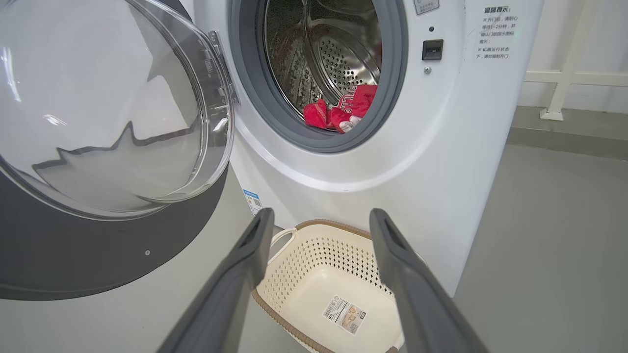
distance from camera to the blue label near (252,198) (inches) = 29.0
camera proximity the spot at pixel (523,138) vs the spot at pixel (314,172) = spot at pixel (314,172)
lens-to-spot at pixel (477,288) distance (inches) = 20.4
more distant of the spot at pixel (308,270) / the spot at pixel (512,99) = spot at pixel (308,270)
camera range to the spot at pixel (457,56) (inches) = 10.5
